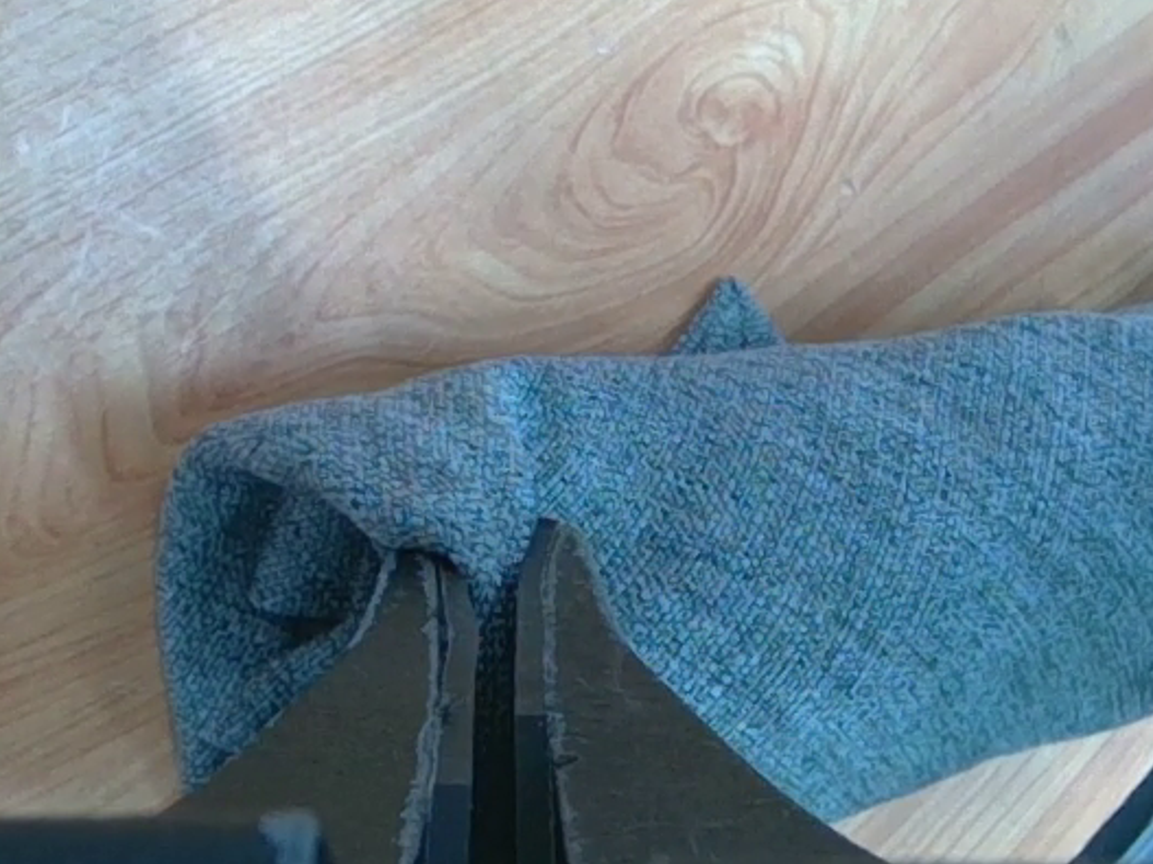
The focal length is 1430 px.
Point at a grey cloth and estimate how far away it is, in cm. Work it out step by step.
Position in the image: (882, 515)
Edges: (843, 345), (875, 801)
Span in the image = sqrt((875 - 843)^2 + (801 - 345)^2) = 457 px
Actual span: about 5.7 cm
Depth = focal length * actual span / span in the image = 1430 * 5.7 / 457 = 17.8 cm
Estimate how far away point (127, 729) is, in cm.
16.1
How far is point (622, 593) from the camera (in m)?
0.149
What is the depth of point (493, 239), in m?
0.181
